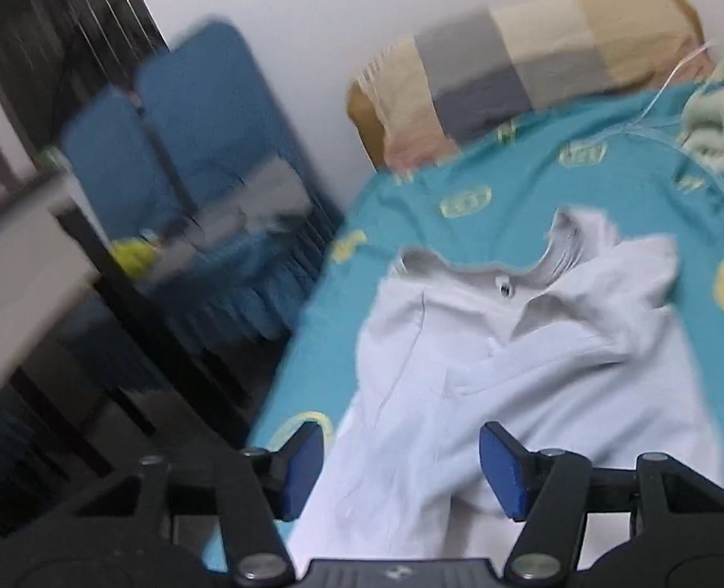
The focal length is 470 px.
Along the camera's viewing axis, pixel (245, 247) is 93.3 cm out.
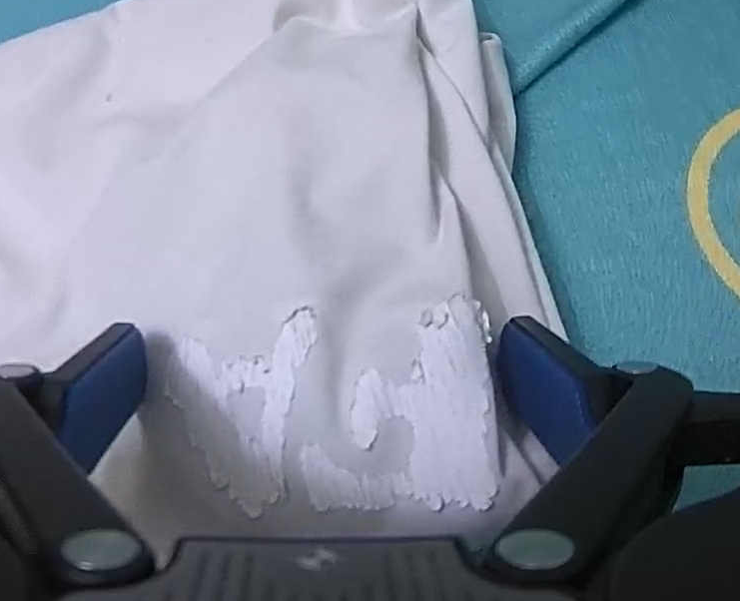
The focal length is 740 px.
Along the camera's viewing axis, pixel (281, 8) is 20.3 cm out.
